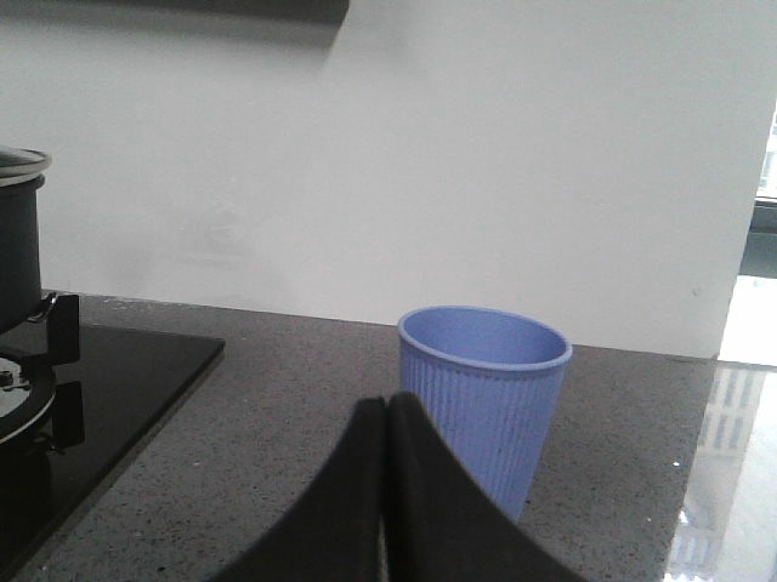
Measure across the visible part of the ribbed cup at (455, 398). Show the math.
Actual span ≈ 7.0 cm
Edges: (401, 382), (547, 427)
Apparent span = √((547 − 401)² + (427 − 382)²) = 153 px
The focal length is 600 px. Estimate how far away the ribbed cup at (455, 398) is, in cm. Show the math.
Depth = focal length × actual span ÷ apparent span = 600 × 7.0 ÷ 153 = 27.5 cm
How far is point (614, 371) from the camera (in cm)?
53.9
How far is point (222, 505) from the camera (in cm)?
31.4
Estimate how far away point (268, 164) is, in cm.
57.3
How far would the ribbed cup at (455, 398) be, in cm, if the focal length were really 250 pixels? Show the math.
Depth = focal length × actual span ÷ apparent span = 250 × 7.0 ÷ 153 = 11.4 cm
